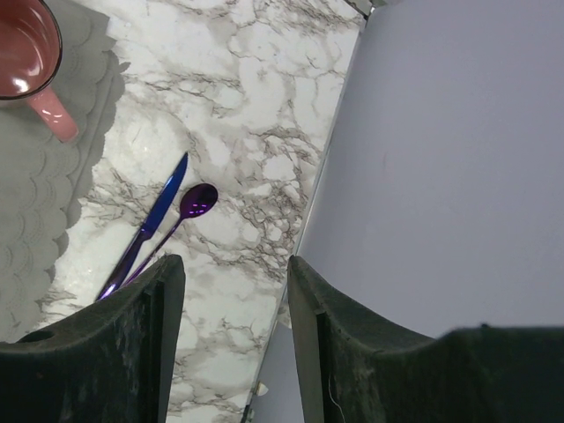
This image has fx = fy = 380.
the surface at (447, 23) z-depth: 54.9 cm
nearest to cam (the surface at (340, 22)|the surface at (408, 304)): The surface at (408, 304)
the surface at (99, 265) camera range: 43.4 cm
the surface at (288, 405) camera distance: 61.1 cm
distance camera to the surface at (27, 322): 38.3 cm
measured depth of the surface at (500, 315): 42.2 cm
